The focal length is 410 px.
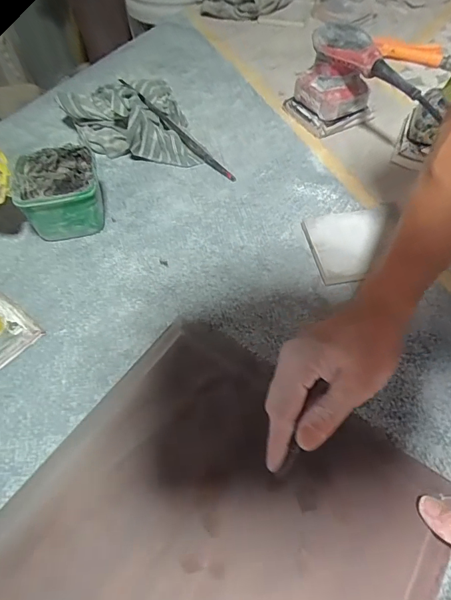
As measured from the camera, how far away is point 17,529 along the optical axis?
1.045 ft

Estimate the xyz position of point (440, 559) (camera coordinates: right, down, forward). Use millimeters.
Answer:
(163, 197, 307)

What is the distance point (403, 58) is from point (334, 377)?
28.84 inches

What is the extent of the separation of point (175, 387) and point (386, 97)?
22.86 inches

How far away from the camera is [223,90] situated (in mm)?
727

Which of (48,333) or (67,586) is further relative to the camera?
(48,333)

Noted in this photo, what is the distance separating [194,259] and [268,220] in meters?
0.117

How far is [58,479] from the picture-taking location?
13.40 inches

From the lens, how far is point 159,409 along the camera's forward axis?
36.9 cm

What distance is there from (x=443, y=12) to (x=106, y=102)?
2.758 feet

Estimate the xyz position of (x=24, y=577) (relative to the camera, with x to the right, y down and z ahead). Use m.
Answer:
(-0.148, 0.204, 0.299)

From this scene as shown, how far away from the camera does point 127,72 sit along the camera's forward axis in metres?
0.794

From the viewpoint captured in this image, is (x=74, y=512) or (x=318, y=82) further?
(x=318, y=82)

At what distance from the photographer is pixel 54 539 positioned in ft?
1.031

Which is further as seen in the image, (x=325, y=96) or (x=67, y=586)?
(x=325, y=96)

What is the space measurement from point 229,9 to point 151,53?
23.5 centimetres

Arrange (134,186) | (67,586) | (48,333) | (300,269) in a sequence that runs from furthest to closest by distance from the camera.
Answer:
1. (134,186)
2. (300,269)
3. (48,333)
4. (67,586)

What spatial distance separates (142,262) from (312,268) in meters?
0.205

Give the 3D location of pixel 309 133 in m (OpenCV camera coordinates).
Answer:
(0.132, -0.262, 0.642)

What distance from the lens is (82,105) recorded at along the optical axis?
2.025 feet

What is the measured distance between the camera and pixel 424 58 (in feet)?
2.515

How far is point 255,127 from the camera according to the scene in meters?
0.665

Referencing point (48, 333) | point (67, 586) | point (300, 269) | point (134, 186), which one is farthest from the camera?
point (134, 186)
